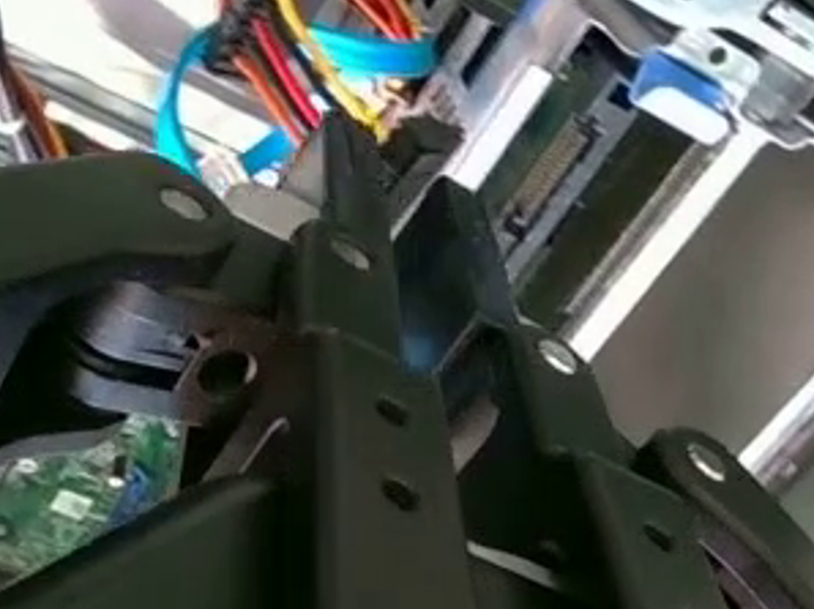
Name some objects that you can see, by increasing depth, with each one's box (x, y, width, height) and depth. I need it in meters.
green circuit board: [478, 60, 131, 167]; 0.204 m
blue flat cable: [311, 25, 126, 57]; 0.222 m

